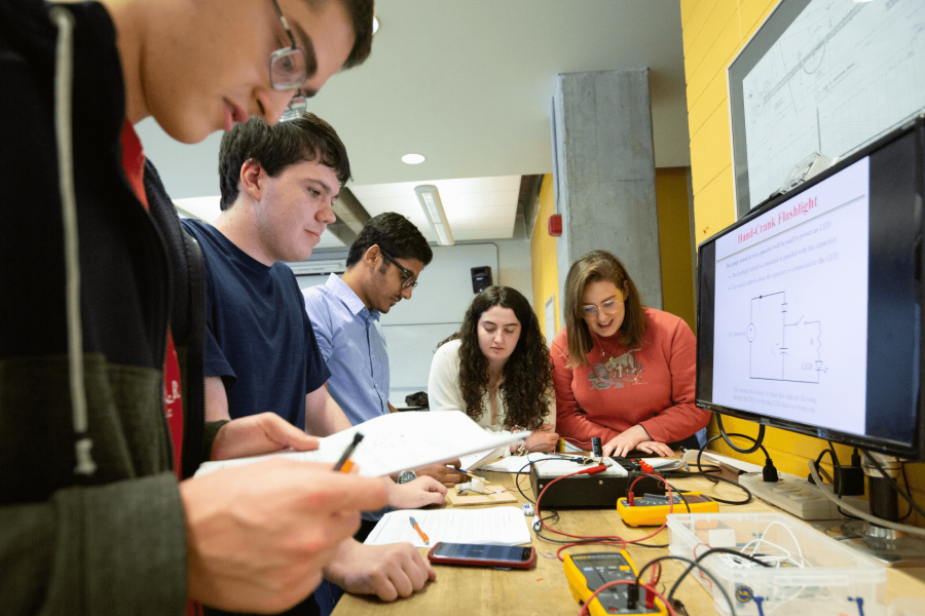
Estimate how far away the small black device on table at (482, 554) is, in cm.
80.0
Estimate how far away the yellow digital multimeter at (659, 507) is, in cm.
96.3
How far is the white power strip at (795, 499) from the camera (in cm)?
101.2
